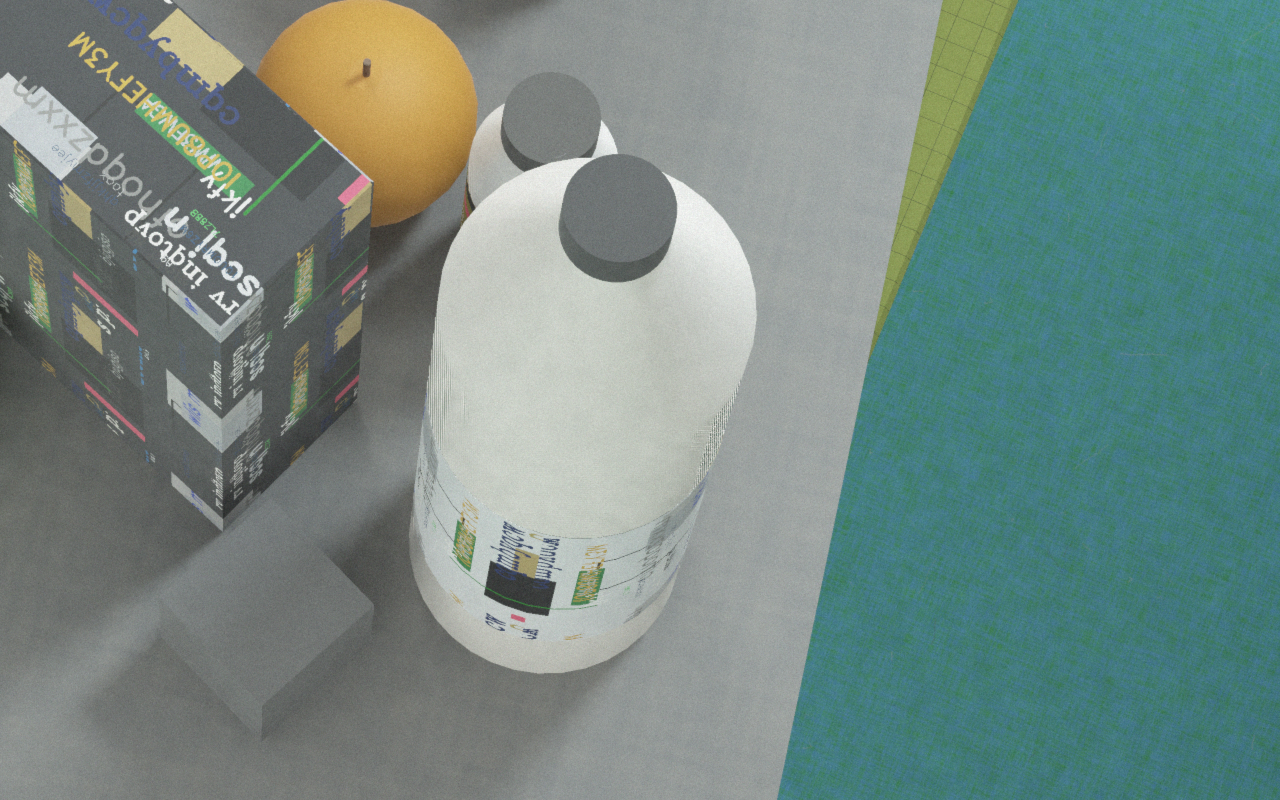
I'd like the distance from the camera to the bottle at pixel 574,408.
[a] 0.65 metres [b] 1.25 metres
[b]
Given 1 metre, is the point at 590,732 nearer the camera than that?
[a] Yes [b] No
[b]
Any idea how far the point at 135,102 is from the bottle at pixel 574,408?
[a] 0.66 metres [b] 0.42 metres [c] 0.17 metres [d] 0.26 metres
[c]
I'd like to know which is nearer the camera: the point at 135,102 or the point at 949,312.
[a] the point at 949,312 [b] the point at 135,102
[b]
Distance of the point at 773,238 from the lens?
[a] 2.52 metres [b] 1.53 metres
[b]
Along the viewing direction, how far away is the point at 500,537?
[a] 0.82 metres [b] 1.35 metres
[b]
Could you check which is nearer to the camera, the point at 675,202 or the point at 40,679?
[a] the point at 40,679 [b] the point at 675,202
[b]
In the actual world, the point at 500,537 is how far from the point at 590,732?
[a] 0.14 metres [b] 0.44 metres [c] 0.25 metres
[a]
